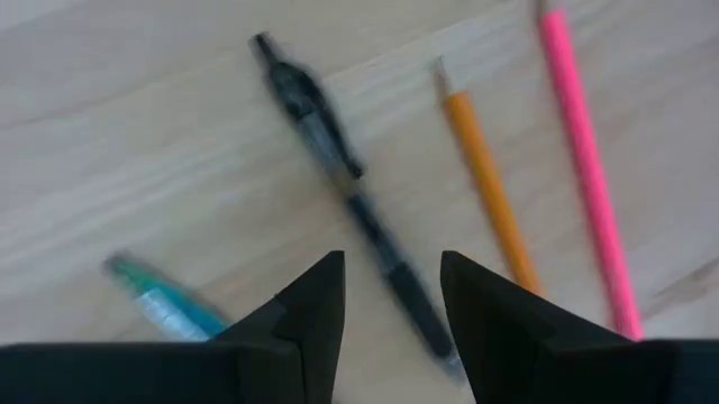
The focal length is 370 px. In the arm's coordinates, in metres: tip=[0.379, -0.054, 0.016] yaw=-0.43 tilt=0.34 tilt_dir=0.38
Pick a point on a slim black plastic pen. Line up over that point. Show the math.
Slim black plastic pen: at (351, 201)
Going straight down, the gripper lands at: (381, 255)
Offset right in the picture ≈ -0.010 m
Offset up in the picture ≈ 0.019 m
Picture right, in the arm's axes = (cos(yaw), sin(yaw)) = (cos(-0.43), sin(-0.43)) = (0.909, -0.417)
Picture up, in the arm's axes = (-sin(yaw), cos(yaw)) = (0.417, 0.909)
Move = offset right × picture right + offset up × picture up = -0.010 × (0.909, -0.417) + 0.019 × (0.417, 0.909) = (-0.001, 0.021) m
Goal = tip + move = (0.379, -0.054) + (-0.001, 0.021) = (0.378, -0.033) m
Distance to move = √((-0.001)² + 0.021²) = 0.021 m
Already lined up (within 0.02 m)? 0.021 ≥ 0.02, so no
